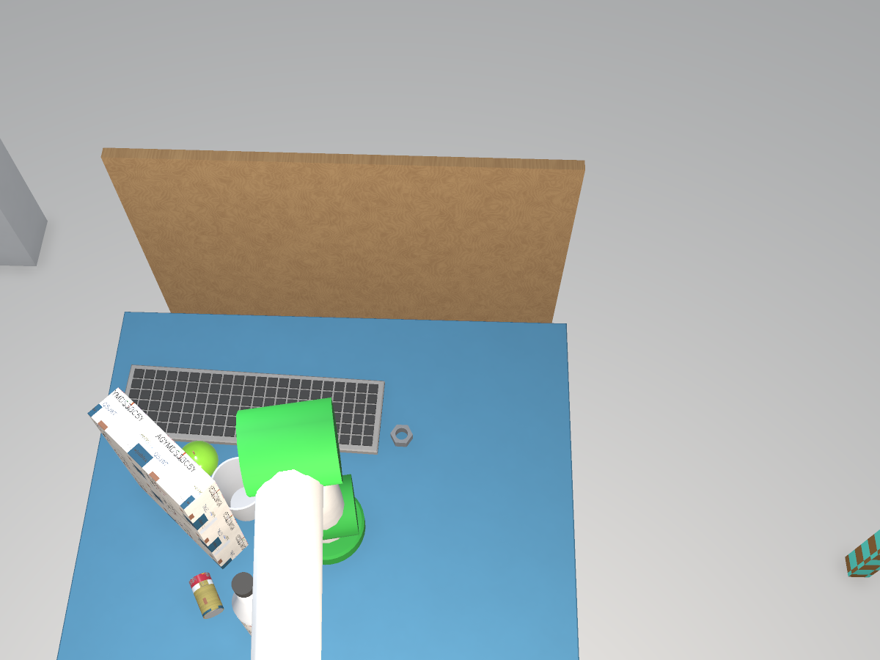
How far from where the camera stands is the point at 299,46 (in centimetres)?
308.6

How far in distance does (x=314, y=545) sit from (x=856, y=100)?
2.531m

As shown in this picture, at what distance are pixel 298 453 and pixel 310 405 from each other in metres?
0.054

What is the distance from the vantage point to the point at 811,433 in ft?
8.228

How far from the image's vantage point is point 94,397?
2.536 metres

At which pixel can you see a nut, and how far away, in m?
[399,430], 1.713 m

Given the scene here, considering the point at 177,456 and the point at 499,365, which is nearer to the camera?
the point at 177,456

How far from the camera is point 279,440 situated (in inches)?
41.37

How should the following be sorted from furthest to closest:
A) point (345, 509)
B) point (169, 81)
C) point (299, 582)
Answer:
point (169, 81) → point (345, 509) → point (299, 582)

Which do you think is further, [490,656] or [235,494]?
[235,494]

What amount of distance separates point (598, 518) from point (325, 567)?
3.154 feet

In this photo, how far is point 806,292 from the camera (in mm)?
2698

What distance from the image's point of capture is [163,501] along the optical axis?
1.524 meters

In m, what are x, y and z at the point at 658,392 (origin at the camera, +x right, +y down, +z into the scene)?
(0.541, 0.155, 2.556)

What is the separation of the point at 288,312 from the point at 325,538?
0.725m

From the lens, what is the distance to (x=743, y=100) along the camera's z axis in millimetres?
3004

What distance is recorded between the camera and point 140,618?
1.573m

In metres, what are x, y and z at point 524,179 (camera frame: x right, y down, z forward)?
(0.142, -0.253, 1.735)

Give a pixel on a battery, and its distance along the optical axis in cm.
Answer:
[206, 595], 155.8 cm
